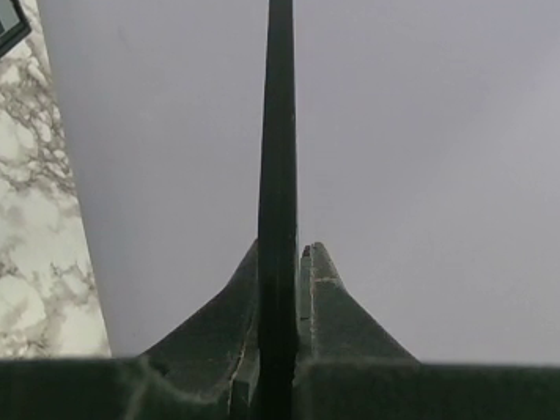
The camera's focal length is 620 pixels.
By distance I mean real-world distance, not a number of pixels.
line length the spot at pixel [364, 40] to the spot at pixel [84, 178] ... 0.374 metres
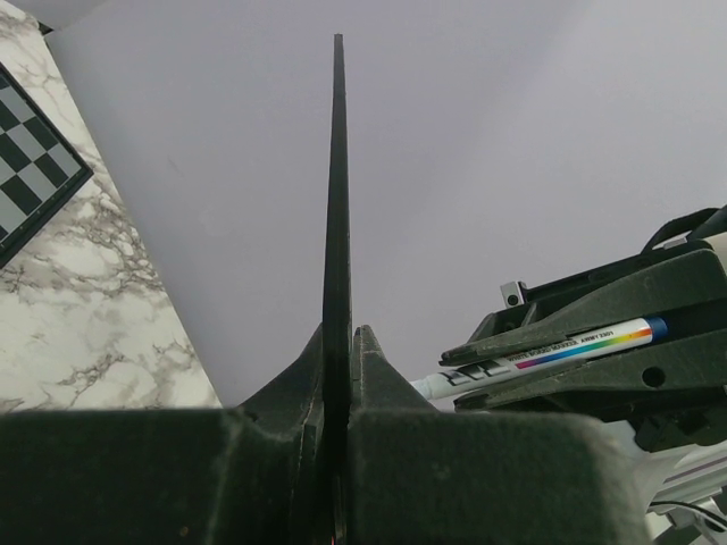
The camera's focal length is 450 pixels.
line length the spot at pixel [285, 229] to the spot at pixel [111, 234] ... 0.240 metres
